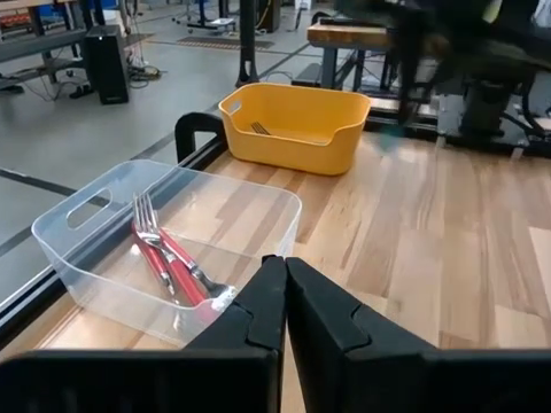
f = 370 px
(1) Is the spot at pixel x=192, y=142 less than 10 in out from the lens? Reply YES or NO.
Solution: NO
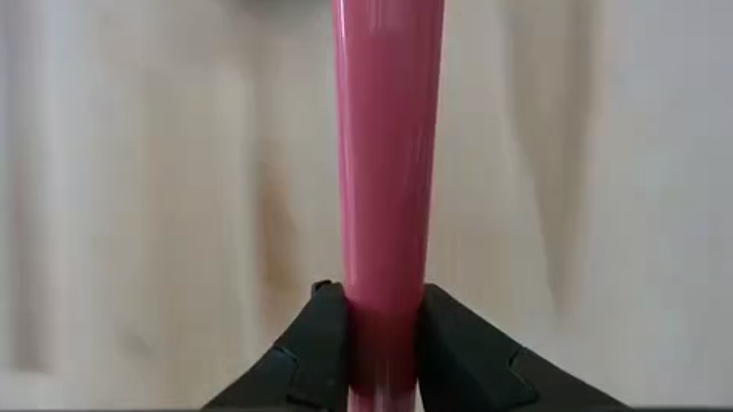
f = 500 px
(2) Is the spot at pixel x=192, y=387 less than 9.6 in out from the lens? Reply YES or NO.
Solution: YES
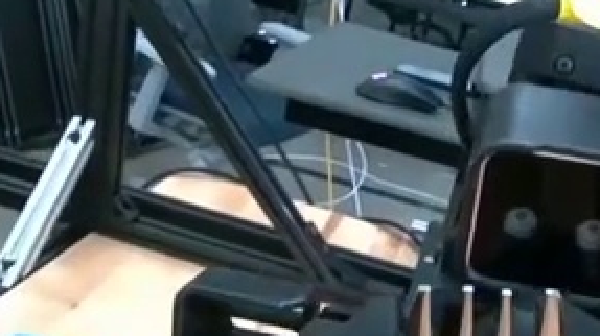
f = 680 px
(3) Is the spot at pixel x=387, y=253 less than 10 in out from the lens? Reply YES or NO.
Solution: NO
